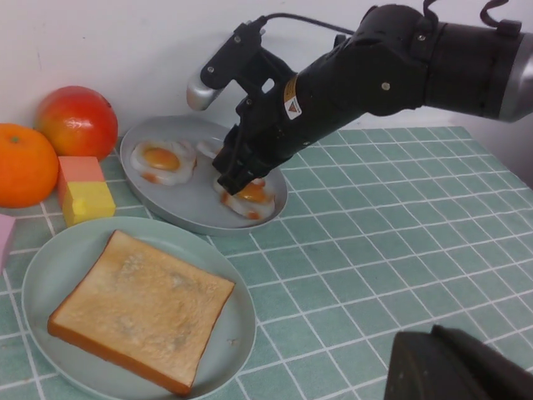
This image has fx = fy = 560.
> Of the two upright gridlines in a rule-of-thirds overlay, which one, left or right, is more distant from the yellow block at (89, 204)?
right
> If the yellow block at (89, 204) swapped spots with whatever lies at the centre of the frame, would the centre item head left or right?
left
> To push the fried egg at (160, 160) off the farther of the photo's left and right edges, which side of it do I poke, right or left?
left
